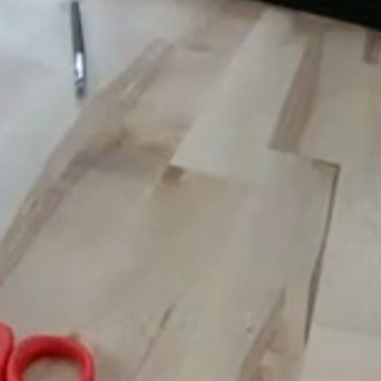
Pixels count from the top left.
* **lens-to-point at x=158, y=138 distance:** 0.46 meters.
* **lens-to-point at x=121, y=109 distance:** 0.49 meters.
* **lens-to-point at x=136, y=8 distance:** 0.66 meters.
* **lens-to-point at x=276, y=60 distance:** 0.60 meters.
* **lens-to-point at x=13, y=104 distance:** 0.48 meters.
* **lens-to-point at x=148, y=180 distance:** 0.42 meters.
